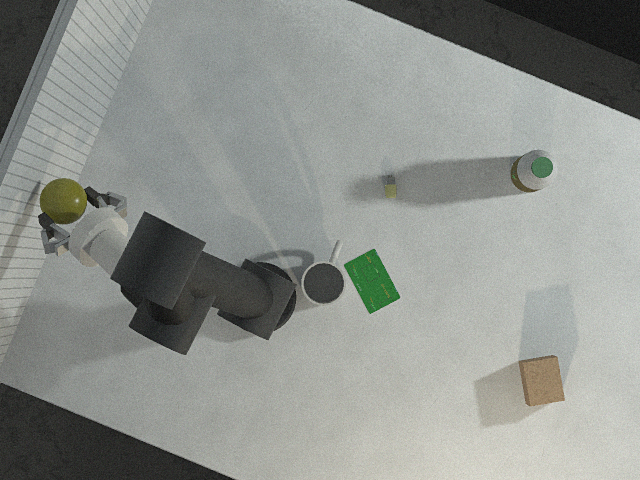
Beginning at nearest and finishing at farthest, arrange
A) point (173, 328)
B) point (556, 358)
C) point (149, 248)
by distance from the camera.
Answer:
point (149, 248)
point (173, 328)
point (556, 358)

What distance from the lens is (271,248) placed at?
2828mm

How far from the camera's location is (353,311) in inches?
111.27

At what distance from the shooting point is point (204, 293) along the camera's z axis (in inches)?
91.48

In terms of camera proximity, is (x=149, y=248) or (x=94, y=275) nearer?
(x=149, y=248)

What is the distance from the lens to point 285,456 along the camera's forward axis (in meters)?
2.822

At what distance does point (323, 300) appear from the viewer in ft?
9.260

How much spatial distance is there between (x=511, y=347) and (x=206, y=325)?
1.527ft

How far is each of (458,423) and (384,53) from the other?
0.575m

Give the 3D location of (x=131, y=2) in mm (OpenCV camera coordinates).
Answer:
(-268, -338, 2642)

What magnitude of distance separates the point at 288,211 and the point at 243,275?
14.88 inches

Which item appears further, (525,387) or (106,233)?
(525,387)

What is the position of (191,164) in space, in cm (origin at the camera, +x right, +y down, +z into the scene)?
(-19.6, -11.5, 283.0)

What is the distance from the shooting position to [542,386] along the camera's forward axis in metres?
2.765

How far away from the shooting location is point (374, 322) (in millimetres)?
2826

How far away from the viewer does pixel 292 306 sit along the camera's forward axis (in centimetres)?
279.1

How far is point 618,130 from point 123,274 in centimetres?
97.6

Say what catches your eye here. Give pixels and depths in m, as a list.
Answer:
- bottle (533, 171): 2.648 m
- card (372, 281): 2.826 m
